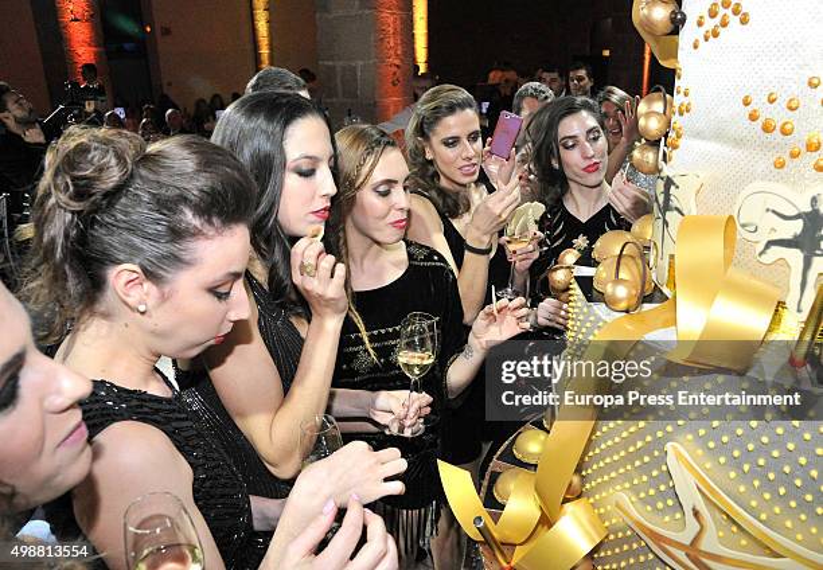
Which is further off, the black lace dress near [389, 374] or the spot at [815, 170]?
the black lace dress near [389, 374]
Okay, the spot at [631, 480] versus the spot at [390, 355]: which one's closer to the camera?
the spot at [631, 480]
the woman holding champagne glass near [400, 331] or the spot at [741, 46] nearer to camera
the spot at [741, 46]
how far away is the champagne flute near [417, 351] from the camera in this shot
1.66 meters
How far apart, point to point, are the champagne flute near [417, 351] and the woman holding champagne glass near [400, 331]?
0.14 meters
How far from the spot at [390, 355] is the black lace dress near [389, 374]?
0.04 meters
